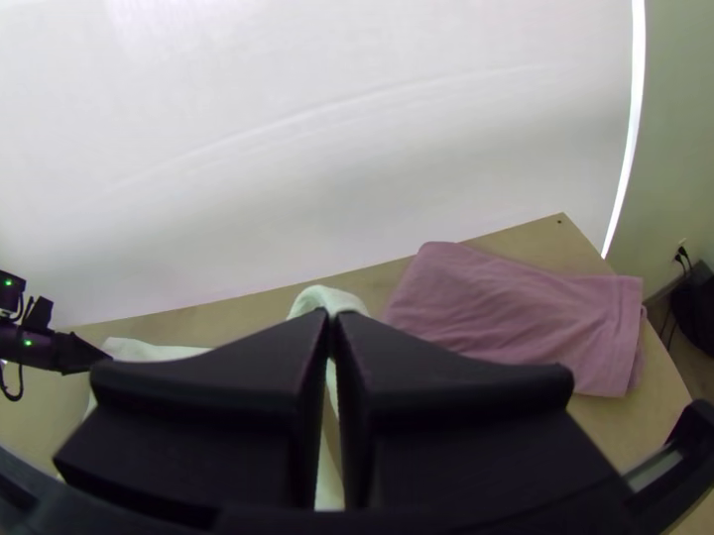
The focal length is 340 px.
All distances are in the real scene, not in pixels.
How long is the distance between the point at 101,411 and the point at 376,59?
42.0 cm

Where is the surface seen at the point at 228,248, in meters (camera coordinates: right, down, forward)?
(-0.198, -0.027, 0.501)

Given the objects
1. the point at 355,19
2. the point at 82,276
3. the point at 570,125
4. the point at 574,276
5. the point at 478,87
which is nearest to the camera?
the point at 355,19

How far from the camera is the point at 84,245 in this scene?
1.492 ft

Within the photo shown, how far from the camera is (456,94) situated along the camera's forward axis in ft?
1.29

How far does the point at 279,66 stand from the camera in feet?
1.12

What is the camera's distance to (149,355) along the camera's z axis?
407 millimetres

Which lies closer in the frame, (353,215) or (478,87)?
(478,87)

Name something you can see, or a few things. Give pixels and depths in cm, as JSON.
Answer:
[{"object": "mauve cloth", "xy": [521, 317], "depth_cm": 33.6}]

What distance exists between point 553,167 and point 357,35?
1.276 feet

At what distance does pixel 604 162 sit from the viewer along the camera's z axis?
0.51m

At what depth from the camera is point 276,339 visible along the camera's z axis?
70mm

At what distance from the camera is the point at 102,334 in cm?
48.6

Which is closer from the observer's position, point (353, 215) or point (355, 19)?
point (355, 19)

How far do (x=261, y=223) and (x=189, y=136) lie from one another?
0.16 meters

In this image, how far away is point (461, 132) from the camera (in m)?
0.43

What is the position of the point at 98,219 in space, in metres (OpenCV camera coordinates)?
(-0.414, -0.065, 0.429)

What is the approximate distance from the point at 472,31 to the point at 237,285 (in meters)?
0.53
